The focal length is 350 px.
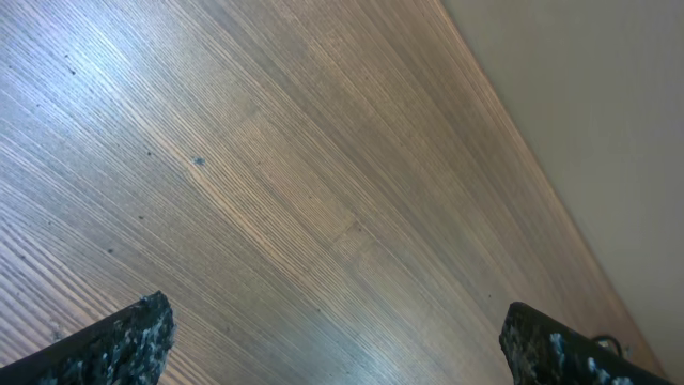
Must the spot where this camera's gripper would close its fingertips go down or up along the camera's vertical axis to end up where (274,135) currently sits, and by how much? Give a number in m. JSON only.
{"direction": "up", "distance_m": 0.095}

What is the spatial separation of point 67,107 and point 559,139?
1.889ft

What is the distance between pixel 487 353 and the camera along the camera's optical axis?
0.51 meters

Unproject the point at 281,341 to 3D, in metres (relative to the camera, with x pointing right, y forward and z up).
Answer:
(-0.066, 0.374, -0.160)

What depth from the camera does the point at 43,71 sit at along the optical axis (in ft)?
0.93

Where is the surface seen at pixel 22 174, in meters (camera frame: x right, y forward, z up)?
(-0.261, 0.280, 0.015)

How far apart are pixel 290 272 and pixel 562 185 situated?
1.471 feet

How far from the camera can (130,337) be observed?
7.6 centimetres

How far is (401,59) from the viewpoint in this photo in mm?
430

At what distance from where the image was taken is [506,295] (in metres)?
0.52

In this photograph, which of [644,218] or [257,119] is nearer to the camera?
[257,119]

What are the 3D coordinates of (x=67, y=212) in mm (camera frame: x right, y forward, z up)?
(-235, 293, -16)

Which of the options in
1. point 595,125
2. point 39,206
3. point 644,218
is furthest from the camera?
point 644,218

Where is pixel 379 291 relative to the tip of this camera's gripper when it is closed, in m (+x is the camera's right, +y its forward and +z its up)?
(0.046, 0.329, -0.086)

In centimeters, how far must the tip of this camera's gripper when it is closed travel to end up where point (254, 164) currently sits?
28.5

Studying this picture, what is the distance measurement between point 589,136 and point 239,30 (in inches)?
17.72

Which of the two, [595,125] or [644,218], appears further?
[644,218]

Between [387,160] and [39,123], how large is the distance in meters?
0.34

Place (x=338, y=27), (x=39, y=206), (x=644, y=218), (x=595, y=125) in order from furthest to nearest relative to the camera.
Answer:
(x=644, y=218) → (x=595, y=125) → (x=338, y=27) → (x=39, y=206)

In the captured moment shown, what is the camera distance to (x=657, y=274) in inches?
21.36

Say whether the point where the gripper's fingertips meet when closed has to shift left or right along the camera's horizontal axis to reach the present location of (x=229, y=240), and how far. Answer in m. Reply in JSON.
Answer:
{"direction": "left", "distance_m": 0.114}

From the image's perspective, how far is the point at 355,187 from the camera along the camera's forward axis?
16.04 inches

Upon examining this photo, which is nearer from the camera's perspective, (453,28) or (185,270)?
(185,270)

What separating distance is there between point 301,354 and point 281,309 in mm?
59

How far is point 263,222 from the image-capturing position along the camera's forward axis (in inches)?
14.28

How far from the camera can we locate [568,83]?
0.42 m

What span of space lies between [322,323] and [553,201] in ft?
1.38
